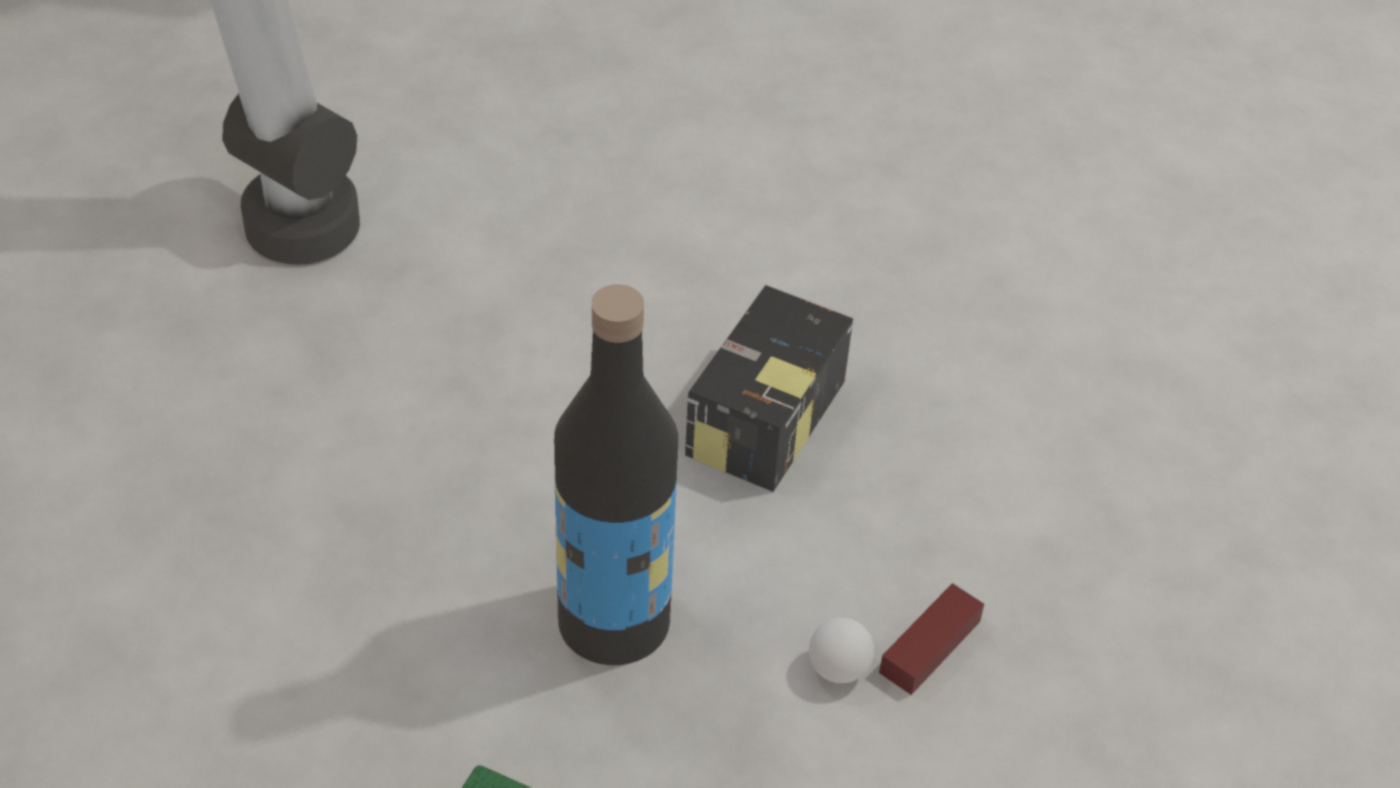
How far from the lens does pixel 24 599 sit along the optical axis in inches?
53.42

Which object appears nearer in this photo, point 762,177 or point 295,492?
point 295,492

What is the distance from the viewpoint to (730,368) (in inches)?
56.34

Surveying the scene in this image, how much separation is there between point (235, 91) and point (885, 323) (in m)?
0.60

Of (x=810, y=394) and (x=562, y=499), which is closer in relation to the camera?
(x=562, y=499)

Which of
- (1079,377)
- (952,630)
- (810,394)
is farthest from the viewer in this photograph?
(1079,377)

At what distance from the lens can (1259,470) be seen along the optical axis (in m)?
1.48

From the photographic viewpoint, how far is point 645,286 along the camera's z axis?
1.58m

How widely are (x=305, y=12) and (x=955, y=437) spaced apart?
728 mm

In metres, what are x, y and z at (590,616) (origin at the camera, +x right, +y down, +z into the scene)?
(-0.071, 0.144, 1.303)

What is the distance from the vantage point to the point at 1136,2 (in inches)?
73.25

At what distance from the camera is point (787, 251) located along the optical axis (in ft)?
5.30

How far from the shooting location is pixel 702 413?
142.3 centimetres

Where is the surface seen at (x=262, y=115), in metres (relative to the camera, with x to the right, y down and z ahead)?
(-0.322, -0.205, 1.488)

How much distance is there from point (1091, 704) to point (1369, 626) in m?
0.21

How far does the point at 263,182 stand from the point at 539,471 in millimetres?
329

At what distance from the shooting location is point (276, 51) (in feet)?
4.73
